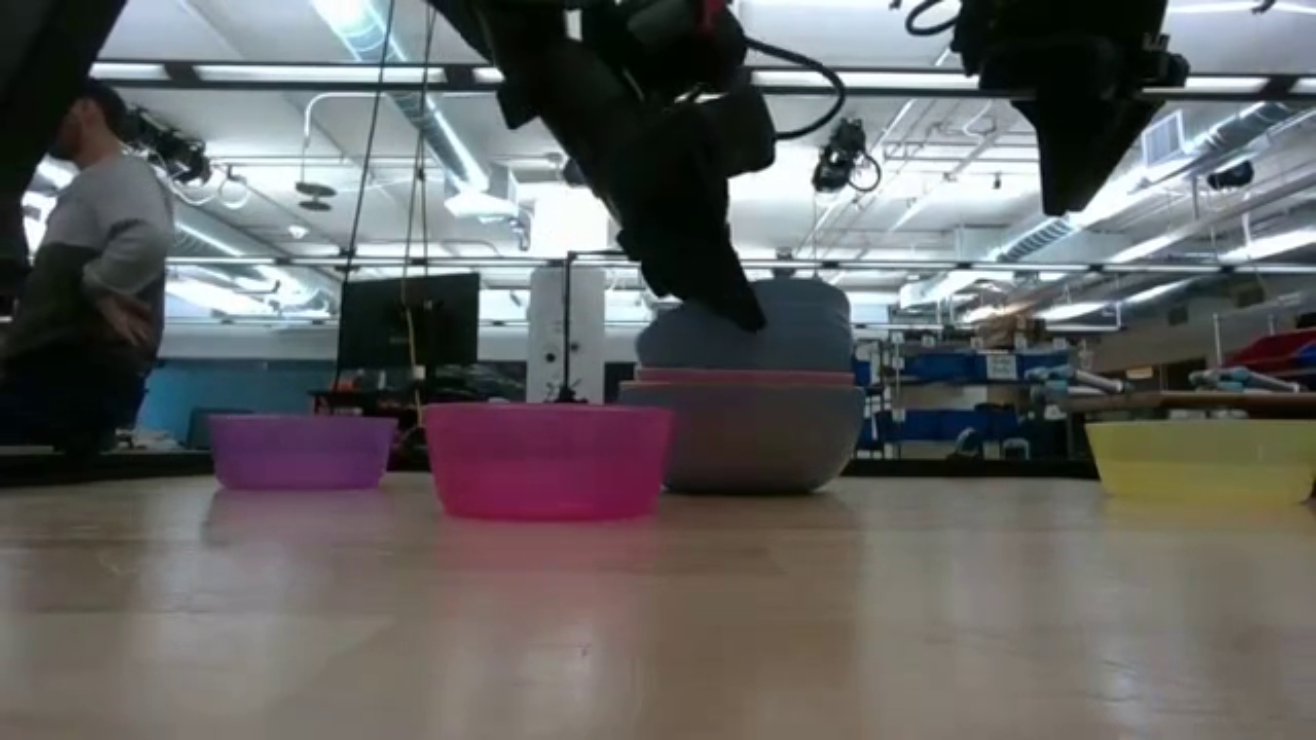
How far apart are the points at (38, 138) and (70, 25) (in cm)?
7.0
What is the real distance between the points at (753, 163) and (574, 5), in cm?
14.1
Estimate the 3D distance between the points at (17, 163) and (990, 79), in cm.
56.6
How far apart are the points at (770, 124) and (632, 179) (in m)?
0.12
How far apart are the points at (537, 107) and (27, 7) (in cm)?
28.9
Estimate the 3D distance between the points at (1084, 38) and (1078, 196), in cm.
13.9
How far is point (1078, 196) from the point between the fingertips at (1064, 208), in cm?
1.6
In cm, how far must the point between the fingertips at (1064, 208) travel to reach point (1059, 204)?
2.2
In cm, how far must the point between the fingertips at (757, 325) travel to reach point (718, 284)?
3.8
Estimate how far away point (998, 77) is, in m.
0.37
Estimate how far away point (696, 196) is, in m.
0.36
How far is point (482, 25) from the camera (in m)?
0.42
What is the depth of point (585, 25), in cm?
41.5
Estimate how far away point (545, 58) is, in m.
0.40
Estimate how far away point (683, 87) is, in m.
0.43
